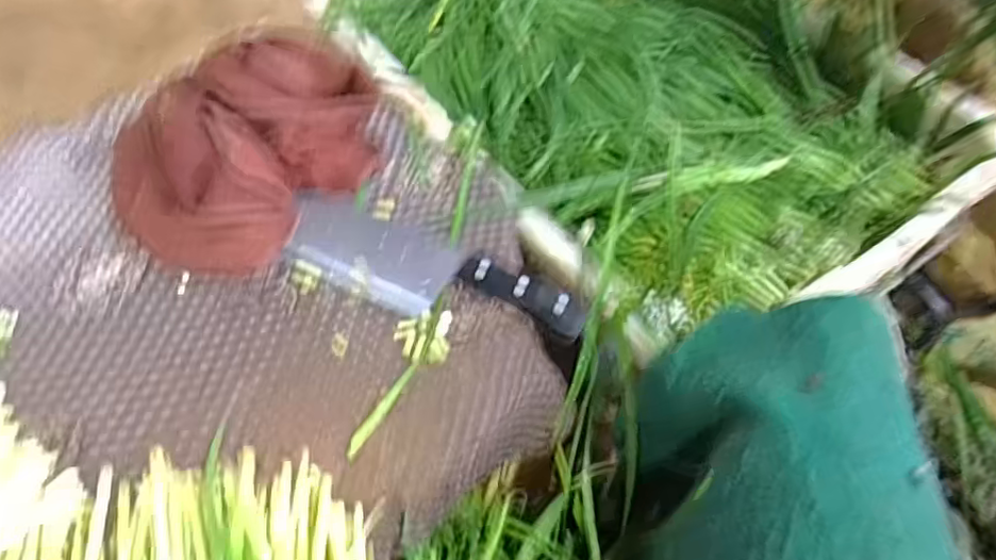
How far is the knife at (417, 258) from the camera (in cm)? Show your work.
Opposite edges: (296, 222), (578, 337)
Real size parallel to the image plane ≈ 22.5 cm
Size in the image = sqrt((578 - 296)^2 + (337 - 222)^2) = 305 px
Focal length ≈ 660 px
Distance = focal length * real size / size in the image = 660 * 22.5 / 305 = 48.7 cm
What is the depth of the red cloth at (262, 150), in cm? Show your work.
Opposite edges: (139, 242), (352, 59)
Real size parallel to the image plane ≈ 22.2 cm
Size in the image = sqrt((352 - 139)^2 + (242 - 59)^2) = 281 px
Distance = focal length * real size / size in the image = 660 * 22.2 / 281 = 52.1 cm
